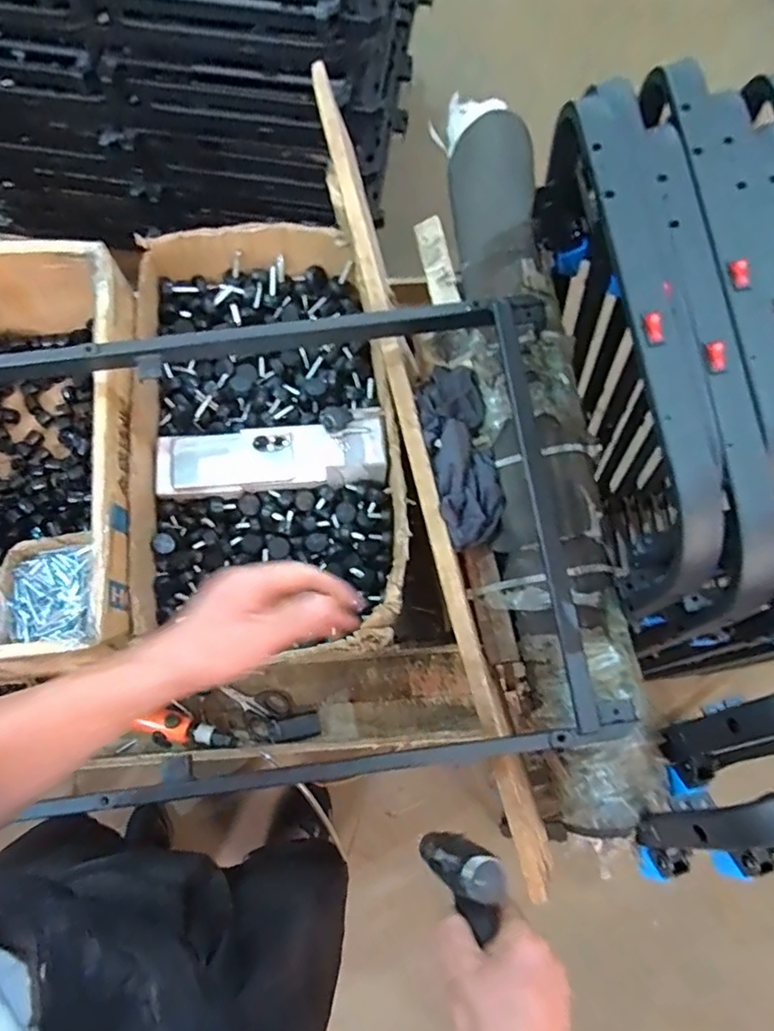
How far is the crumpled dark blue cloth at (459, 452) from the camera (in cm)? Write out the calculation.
Edges: (440, 367), (482, 546)
Actual span ≈ 21.7 cm
Apparent span = sqrt((482 - 440)^2 + (546 - 367)^2) = 184 px
Focal length ≈ 570 px
Depth = focal length * actual span / apparent span = 570 * 21.7 / 184 = 67.2 cm
